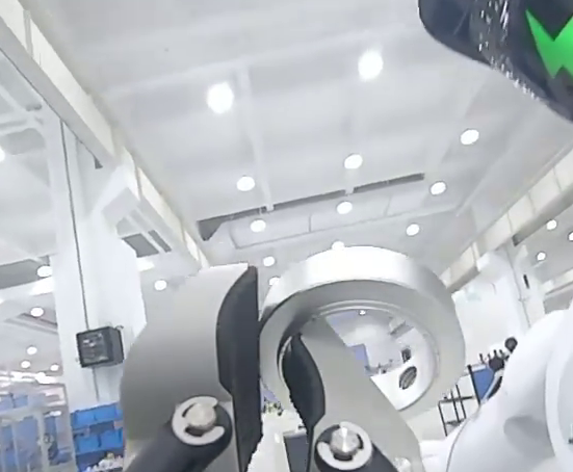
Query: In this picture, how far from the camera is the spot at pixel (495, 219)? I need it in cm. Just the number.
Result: 902.5
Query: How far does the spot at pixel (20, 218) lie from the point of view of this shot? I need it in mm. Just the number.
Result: 7100
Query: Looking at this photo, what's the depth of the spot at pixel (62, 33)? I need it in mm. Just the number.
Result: 5811
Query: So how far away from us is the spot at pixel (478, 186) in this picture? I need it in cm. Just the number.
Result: 893.9
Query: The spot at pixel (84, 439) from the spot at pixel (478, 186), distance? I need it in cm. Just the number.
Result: 754.2
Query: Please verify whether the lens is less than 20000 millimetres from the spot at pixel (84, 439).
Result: Yes
